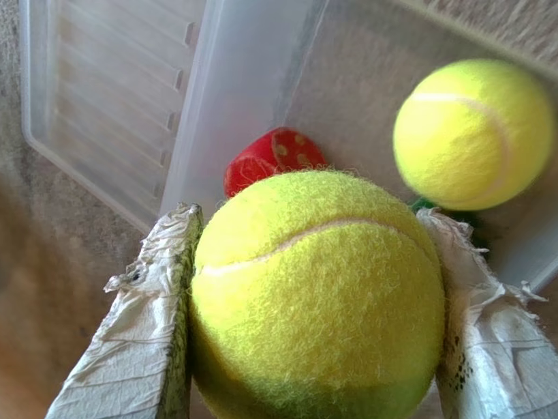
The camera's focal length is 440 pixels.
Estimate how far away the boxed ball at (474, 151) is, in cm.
19.7
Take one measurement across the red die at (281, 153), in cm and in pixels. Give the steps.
Physical size ≈ 6.0 cm
Edge pixels: (225, 171), (314, 143)
Apparent size = √((314 - 225)² + (171 - 143)²) = 93 px
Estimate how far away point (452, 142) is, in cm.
19.2
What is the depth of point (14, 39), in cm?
42.8
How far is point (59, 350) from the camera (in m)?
0.66
